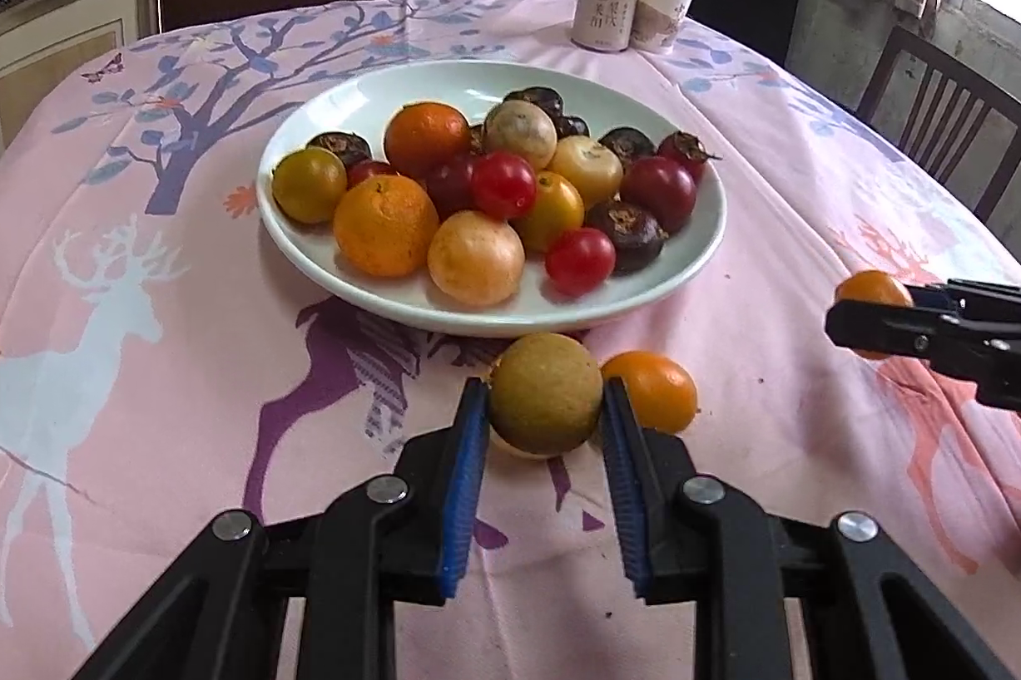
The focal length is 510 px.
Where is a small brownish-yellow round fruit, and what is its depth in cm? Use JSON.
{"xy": [547, 416], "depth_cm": 10.9}
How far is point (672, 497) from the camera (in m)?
0.074
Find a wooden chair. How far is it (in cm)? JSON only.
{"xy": [942, 129], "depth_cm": 72.9}
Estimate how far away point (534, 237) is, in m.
0.240
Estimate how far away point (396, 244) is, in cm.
20.9
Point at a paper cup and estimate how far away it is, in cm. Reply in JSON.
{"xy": [661, 12], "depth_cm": 51.1}
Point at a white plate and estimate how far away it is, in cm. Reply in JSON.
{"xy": [418, 87], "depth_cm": 34.4}
